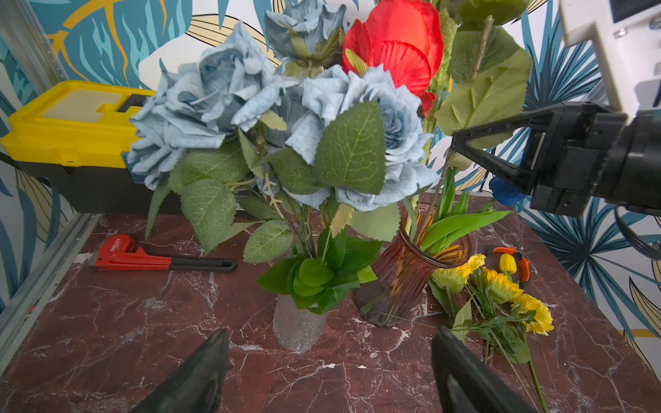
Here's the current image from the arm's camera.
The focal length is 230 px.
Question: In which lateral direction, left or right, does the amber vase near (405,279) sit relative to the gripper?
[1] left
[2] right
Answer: 2

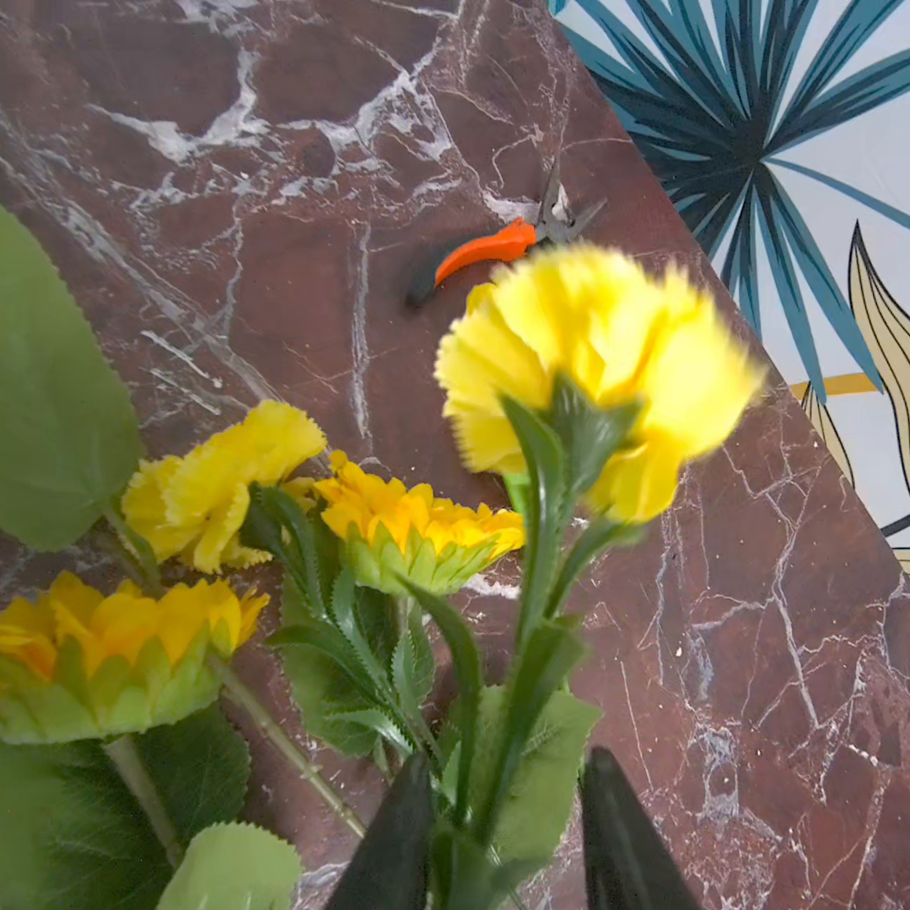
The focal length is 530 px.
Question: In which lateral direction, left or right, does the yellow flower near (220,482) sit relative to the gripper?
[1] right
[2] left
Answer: 2

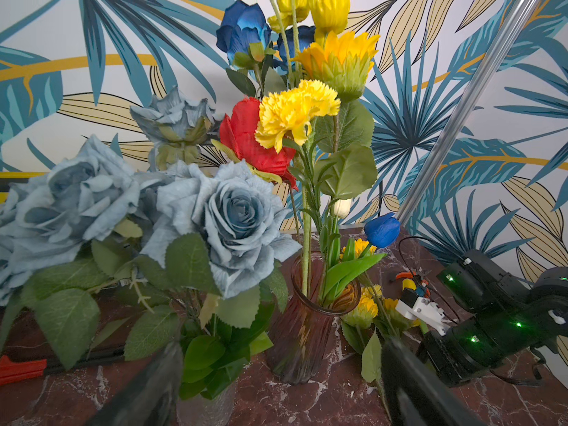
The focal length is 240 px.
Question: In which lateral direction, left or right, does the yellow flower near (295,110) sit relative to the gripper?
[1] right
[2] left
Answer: 1

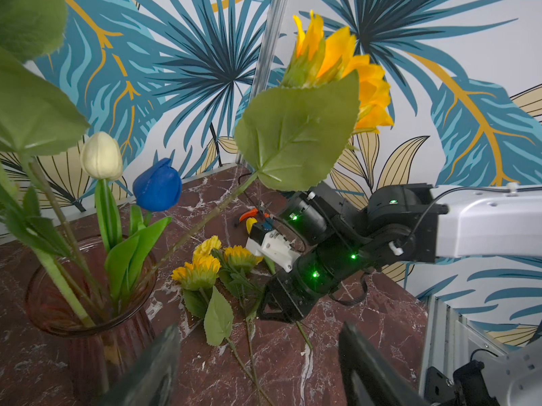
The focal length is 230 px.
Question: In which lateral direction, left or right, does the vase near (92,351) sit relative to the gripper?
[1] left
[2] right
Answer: 1

